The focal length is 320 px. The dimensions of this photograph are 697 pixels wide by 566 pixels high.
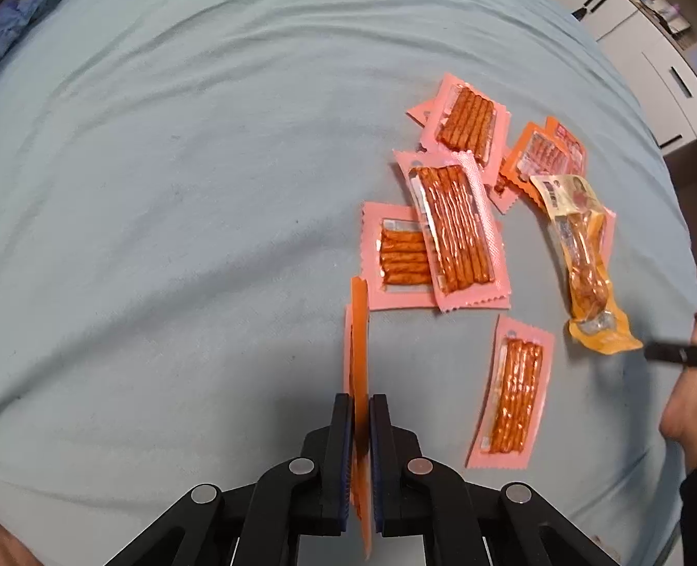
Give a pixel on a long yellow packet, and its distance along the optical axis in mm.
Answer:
[585, 257], 201 mm

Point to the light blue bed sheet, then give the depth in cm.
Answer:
[159, 200], 15.5 cm

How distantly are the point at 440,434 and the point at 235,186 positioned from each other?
7.20 inches

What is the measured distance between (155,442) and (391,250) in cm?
16.7

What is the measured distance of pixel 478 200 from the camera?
0.628 ft

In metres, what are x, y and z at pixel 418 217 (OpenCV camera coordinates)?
(0.041, -0.040, 0.185)

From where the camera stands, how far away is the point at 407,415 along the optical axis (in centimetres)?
16.1

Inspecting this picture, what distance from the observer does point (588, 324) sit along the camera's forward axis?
0.195 meters

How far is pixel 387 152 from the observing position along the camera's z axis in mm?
192

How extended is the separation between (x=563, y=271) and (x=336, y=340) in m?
0.186

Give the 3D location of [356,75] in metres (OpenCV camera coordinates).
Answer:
(0.004, -0.157, 0.203)

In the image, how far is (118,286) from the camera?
0.140 meters

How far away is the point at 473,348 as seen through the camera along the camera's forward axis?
0.178 metres

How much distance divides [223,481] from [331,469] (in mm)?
104

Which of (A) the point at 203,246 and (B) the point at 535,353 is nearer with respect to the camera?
(A) the point at 203,246

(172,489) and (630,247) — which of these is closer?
(172,489)

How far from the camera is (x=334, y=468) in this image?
68mm

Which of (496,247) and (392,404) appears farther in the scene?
(496,247)

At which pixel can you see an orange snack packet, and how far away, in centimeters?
[359,360], 11.4 centimeters

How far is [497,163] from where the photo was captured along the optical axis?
0.204 m
